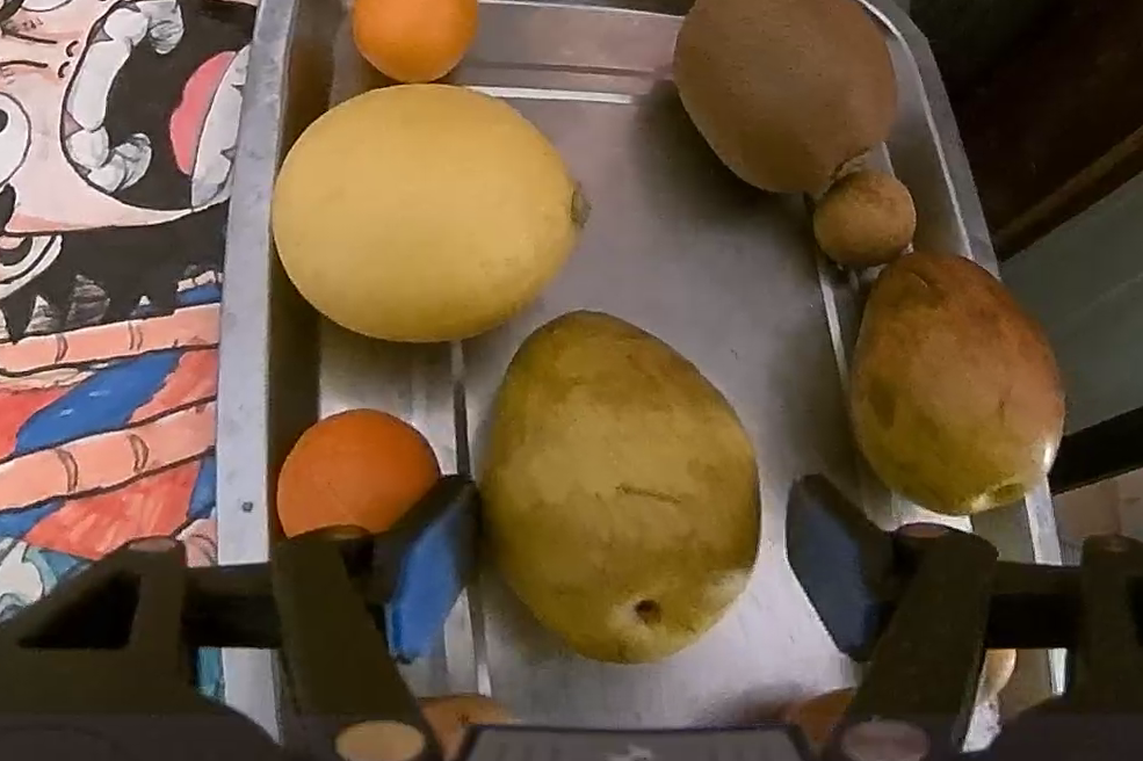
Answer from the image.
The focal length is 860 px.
For the yellow melon at (424, 211), the width is 5.8 centimeters.
Measured in 3D, the distance from the yellow-green pear at (626, 483) to the reddish pear at (956, 378) is 8.2 centimeters.
Between the metal tray at (257, 223) and the yellow-green pear at (626, 483), the one that lies farther from the camera is the metal tray.
From the viewpoint of this photo, the kiwi at (785, 72) is 21.0 centimeters away.
